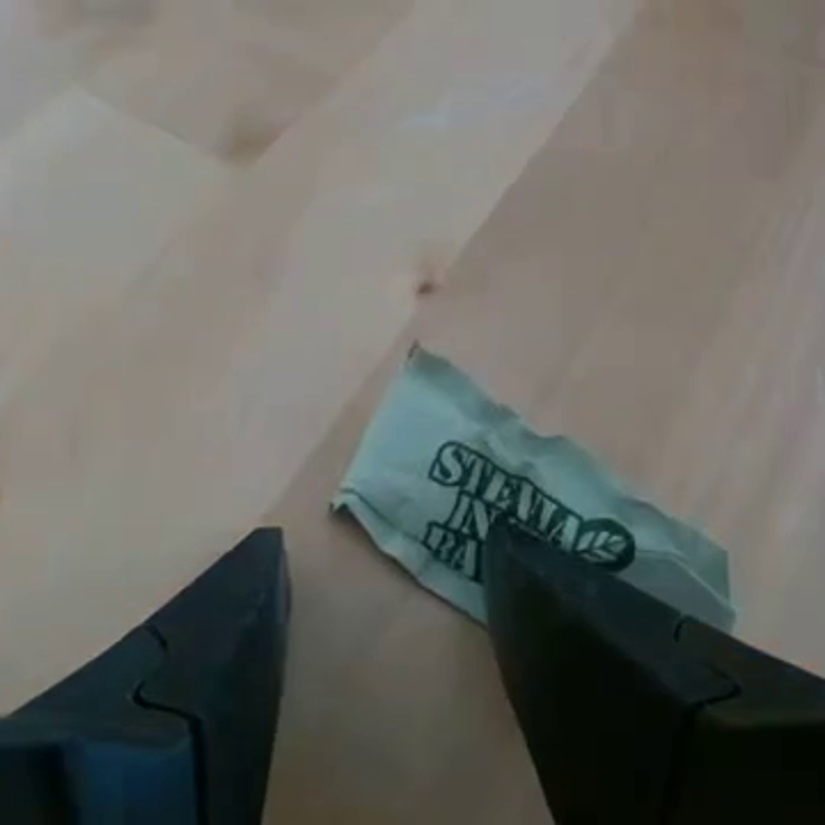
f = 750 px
- left or right the green-and-white packet at (454, 468): Right.
